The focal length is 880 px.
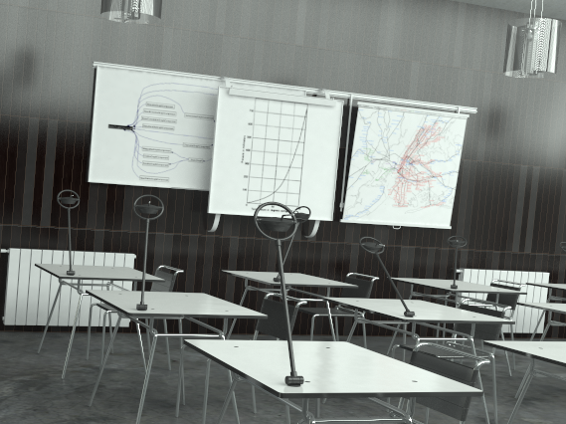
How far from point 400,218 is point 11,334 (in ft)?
12.3

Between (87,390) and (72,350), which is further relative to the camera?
(72,350)

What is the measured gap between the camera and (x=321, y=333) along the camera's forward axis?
827cm

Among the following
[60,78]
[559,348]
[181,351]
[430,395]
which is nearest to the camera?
[430,395]

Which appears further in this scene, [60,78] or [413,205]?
[413,205]

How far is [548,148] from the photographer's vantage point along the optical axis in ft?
30.4

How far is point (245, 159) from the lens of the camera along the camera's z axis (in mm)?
7601

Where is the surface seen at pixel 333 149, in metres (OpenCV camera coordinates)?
(0.45, -0.55, 7.96)

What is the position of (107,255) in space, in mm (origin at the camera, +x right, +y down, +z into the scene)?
(-1459, 360, 7256)

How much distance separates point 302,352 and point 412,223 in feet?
17.8

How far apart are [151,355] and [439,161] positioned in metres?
5.06

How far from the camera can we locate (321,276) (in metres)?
8.23

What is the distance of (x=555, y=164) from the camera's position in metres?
9.31

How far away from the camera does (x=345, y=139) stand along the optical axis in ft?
27.1

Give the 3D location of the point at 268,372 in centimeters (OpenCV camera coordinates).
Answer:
(-5, 51, 280)

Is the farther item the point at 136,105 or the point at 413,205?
the point at 413,205

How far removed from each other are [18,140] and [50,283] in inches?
46.8

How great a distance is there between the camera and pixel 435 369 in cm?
331

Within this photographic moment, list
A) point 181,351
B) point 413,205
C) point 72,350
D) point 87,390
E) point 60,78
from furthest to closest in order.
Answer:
point 413,205 > point 60,78 > point 72,350 > point 87,390 > point 181,351

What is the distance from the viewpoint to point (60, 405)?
187 inches

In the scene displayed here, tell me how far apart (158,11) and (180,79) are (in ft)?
7.53

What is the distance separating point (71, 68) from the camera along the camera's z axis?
7159 mm

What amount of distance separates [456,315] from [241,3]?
3.96 metres
